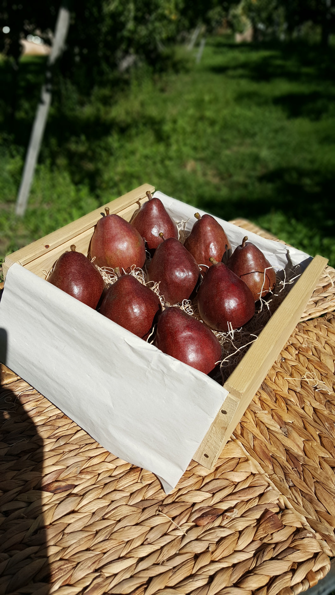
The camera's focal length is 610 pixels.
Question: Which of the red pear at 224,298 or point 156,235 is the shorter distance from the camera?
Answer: red pear at 224,298

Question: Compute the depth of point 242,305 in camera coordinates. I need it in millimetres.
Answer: 759

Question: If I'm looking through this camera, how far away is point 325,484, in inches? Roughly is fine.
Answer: 28

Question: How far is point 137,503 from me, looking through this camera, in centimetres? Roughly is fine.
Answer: 68

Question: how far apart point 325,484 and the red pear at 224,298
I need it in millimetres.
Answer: 247

